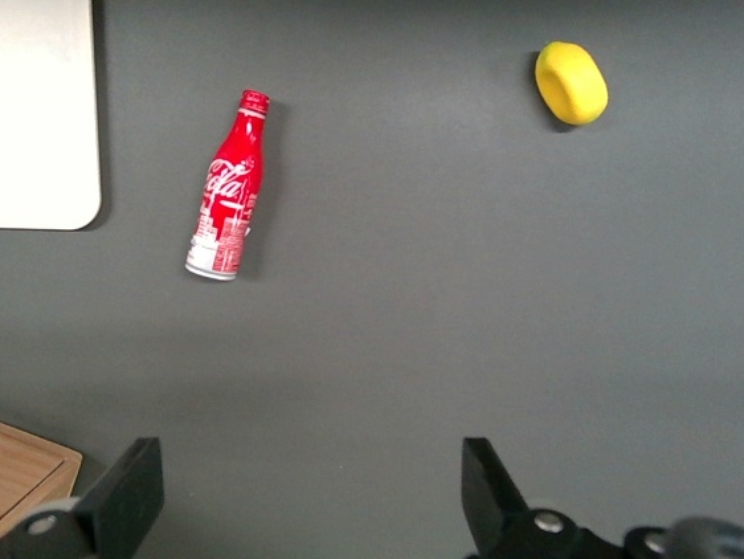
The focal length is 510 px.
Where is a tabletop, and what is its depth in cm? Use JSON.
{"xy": [440, 325], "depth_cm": 56.9}
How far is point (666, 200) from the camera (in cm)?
54.9
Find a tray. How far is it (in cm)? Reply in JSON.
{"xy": [0, 98], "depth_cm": 52.7}
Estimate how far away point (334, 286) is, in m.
0.561
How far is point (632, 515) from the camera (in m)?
0.608
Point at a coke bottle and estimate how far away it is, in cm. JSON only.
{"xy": [227, 203], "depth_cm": 49.9}
